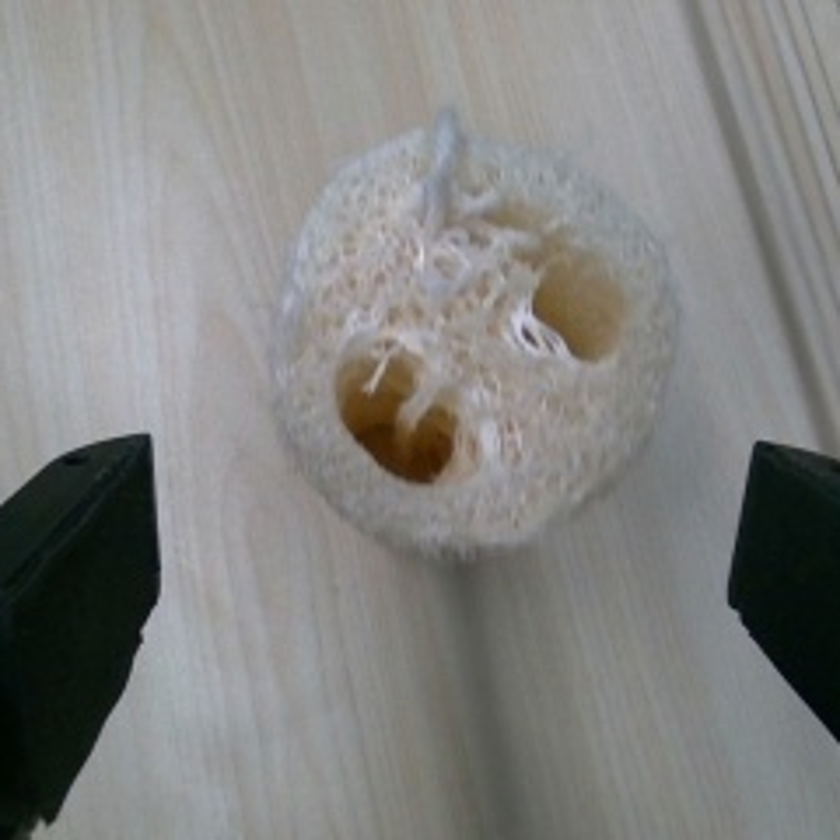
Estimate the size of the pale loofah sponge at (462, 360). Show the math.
Real size ≈ 5.9 cm
Edge pixels: (383, 536), (552, 162)
Size in pixels = √((552 - 383)² + (536 - 162)²) = 410 px
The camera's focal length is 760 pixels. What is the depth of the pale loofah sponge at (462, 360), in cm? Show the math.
Depth = focal length · real size / size in pixels = 760 · 5.9 / 410 = 10.9 cm
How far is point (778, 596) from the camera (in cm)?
8.9
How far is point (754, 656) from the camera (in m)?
0.177
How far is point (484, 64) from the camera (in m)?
0.200
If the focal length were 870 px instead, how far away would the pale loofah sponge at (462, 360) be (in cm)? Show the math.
Depth = focal length · real size / size in pixels = 870 · 5.9 / 410 = 12.5 cm
